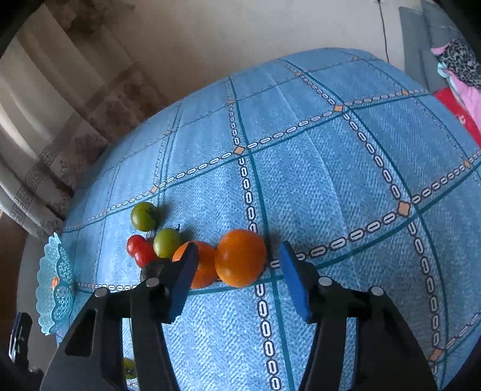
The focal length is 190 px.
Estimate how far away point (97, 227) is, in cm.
24.9
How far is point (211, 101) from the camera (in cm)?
31.1
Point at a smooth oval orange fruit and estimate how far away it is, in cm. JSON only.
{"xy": [241, 254], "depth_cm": 11.4}
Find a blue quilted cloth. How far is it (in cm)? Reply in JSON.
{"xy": [324, 151], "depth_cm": 15.6}
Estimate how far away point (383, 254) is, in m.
0.096
